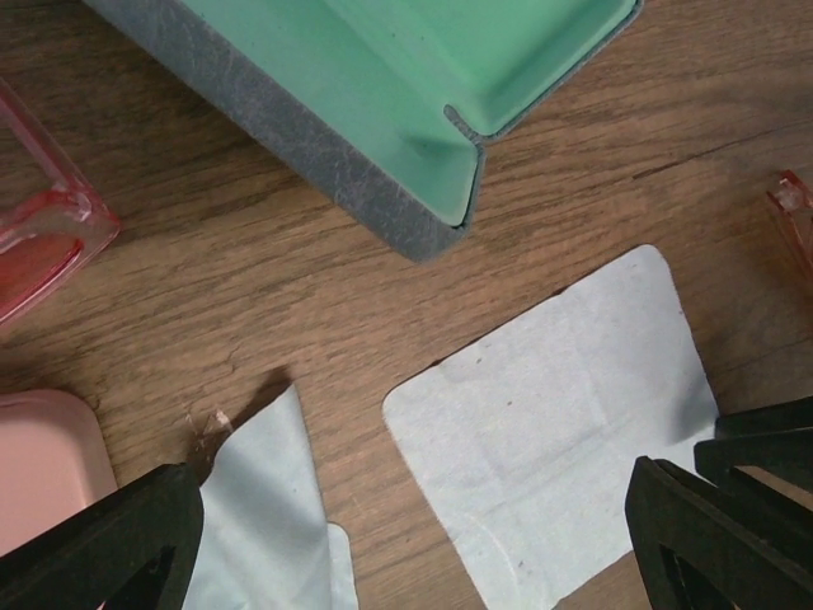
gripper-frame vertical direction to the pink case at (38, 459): down
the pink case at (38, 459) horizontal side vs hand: left
